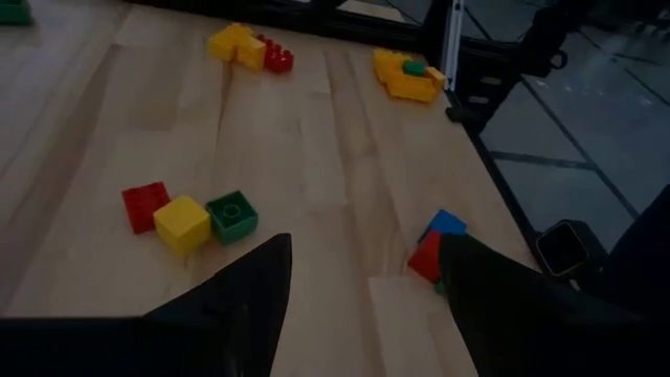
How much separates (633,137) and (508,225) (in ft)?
11.21

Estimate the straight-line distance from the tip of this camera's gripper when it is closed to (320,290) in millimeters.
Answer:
183

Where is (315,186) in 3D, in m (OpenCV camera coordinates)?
(-0.022, -0.005, 0.352)

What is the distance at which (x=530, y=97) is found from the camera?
2858 mm

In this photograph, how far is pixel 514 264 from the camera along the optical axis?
8.1cm

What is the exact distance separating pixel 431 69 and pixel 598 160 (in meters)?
2.61

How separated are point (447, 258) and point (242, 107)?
1.180ft

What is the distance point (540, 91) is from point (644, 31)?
389.7cm

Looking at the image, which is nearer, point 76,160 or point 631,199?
point 76,160

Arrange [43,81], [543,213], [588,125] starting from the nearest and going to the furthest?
[43,81] → [543,213] → [588,125]

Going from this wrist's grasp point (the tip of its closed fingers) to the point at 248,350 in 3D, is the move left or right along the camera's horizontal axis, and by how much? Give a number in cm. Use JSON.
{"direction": "left", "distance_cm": 2.9}

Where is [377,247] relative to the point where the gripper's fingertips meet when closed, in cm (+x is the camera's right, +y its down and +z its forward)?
(2.8, 3.4, 21.2)

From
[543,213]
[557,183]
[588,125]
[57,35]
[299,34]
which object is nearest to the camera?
[57,35]

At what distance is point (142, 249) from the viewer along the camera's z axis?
0.27 meters

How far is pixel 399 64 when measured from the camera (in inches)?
20.70

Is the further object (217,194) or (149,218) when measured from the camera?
(217,194)

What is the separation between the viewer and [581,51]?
4022 millimetres

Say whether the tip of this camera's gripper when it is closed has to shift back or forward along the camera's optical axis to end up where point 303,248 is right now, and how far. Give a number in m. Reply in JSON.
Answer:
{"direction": "forward", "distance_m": 0.192}

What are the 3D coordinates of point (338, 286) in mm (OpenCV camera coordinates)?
(1, 80, 286)

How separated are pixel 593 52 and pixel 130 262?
5344mm

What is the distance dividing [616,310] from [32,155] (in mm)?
397

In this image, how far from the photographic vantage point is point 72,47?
399 millimetres

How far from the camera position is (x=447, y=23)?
55.8cm

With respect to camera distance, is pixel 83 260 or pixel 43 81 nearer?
pixel 83 260

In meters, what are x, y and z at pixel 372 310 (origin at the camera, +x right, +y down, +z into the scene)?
(0.029, 0.098, 0.280)

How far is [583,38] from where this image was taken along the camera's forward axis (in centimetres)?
437.6

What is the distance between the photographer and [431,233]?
309 millimetres
